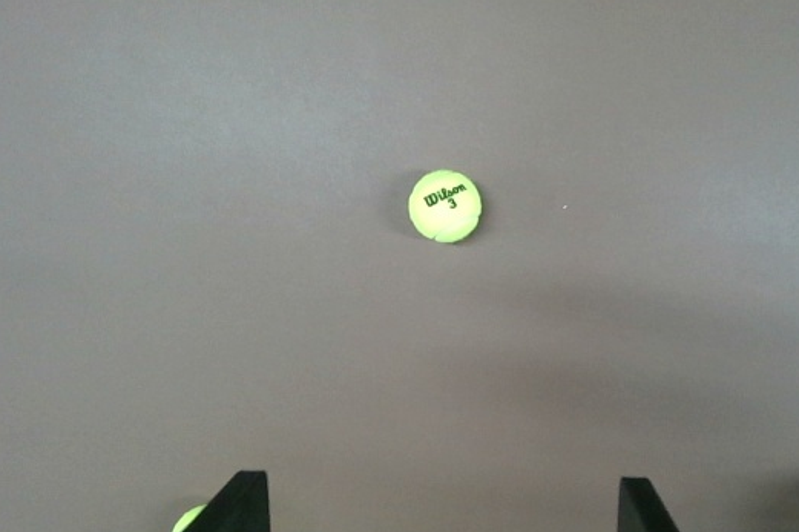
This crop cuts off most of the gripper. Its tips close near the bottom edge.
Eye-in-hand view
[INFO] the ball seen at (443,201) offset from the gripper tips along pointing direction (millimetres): 389
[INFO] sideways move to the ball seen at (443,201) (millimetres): left 25
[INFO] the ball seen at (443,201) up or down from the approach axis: up
